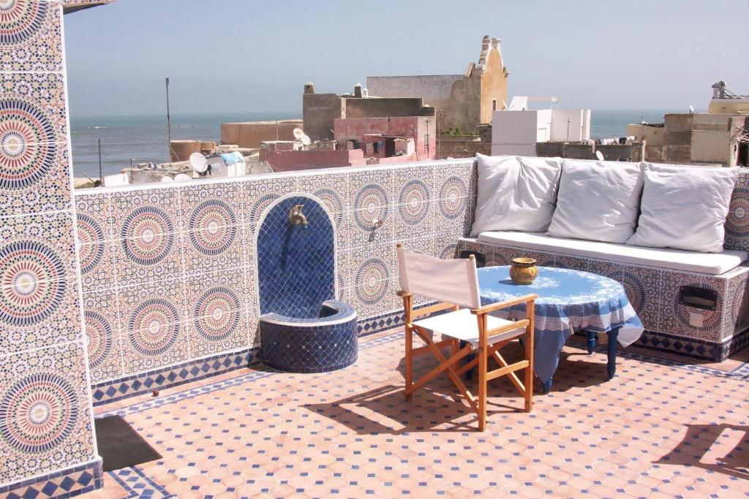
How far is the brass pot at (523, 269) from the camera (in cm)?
585.2
